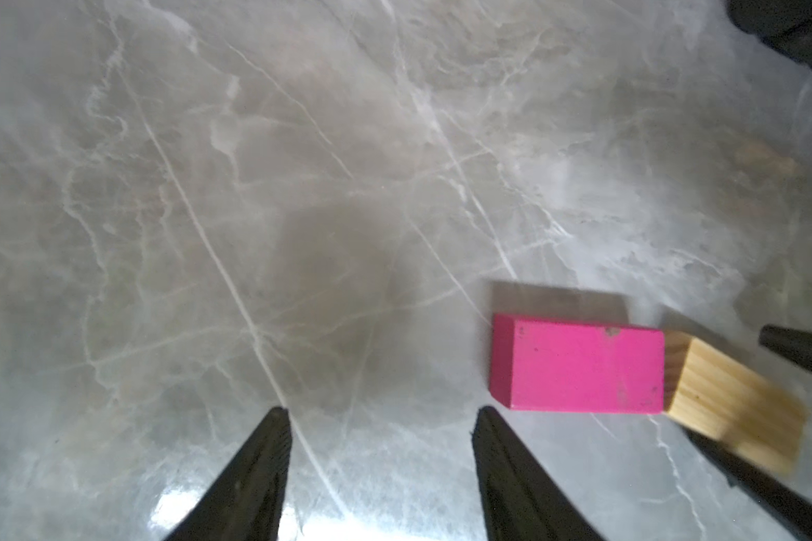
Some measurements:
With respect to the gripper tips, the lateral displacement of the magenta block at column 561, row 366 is 62 mm to the right.
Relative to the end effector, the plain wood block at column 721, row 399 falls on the right.
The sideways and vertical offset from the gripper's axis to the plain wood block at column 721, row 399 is 127 mm to the right and 23 mm down.
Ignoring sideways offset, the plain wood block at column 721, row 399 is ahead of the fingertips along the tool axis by 28 mm.
